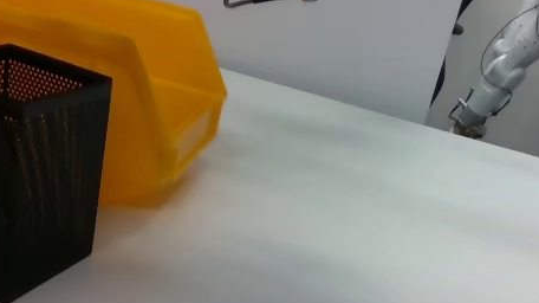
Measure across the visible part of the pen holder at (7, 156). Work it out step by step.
Actual size ≈ 14.5 cm
Edge pixels: (10, 45), (10, 302)
Size in the image = 302 − 45 = 257 px
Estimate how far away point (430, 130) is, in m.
0.828
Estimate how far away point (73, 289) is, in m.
0.399
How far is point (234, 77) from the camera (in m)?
0.873
